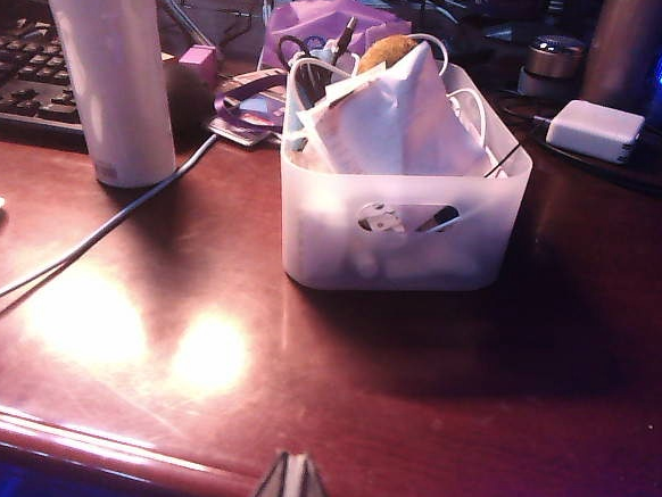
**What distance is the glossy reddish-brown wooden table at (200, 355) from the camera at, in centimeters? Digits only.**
28.6

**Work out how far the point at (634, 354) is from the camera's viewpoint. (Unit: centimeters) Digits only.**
29.9

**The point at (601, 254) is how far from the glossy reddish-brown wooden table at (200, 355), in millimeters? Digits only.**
292

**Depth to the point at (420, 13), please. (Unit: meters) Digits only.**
0.920

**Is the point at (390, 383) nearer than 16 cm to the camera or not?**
Nope

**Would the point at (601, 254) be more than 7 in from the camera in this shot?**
Yep

